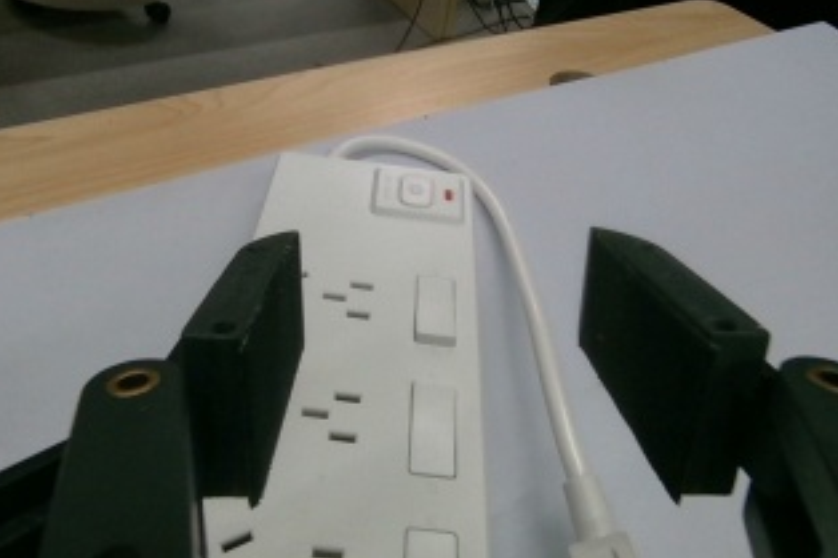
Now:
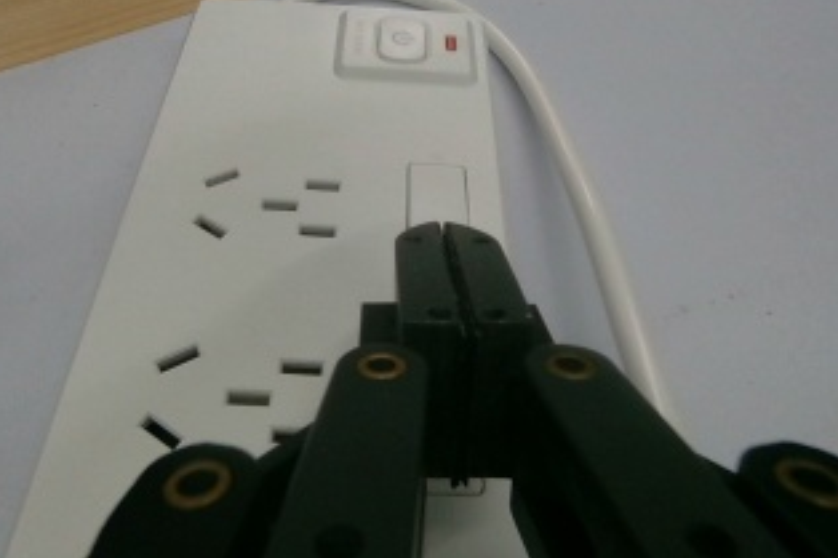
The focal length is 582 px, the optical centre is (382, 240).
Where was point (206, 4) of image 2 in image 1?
[285, 156]
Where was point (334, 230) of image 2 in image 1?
[369, 316]
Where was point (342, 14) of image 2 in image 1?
[376, 170]
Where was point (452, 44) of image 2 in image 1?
[449, 195]
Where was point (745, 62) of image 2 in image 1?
[660, 215]
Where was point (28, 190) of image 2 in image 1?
[153, 275]
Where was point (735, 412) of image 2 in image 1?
[628, 456]
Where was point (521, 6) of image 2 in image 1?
[501, 164]
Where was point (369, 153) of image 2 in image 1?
[392, 267]
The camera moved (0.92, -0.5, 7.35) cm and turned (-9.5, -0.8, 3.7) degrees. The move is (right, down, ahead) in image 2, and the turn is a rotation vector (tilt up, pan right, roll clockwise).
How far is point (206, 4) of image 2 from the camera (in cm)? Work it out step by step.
Match in image 1: (285, 156)
Lens distortion: small
Without the rotation = (285, 156) rotated by (9.5, 0.8, -3.7) degrees = (281, 61)
Disparity in x = 281 - 206 = 75 px
Pixels from centre = 281 - 382 = -101 px
Depth = (focal length * move right - pixels from centre * move ahead) / disparity = (582 * 0.92 - (-101) * 7.35) / 75 = (535.44 - (-742.35)) / 75 = 1277.79 / 75 = 17.0 cm
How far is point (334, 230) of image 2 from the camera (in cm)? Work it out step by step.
Match in image 1: (369, 316)
Lens distortion: small
Without the rotation = (369, 316) rotated by (9.5, 0.8, -3.7) degrees = (379, 220)
Disparity in x = 379 - 334 = 45 px
Pixels from centre = 379 - 382 = -3 px
Depth = (focal length * move right - pixels from centre * move ahead) / disparity = (582 * 0.92 - (-3) * 7.35) / 45 = (535.44 - (-22.05)) / 45 = 557.49 / 45 = 12.4 cm
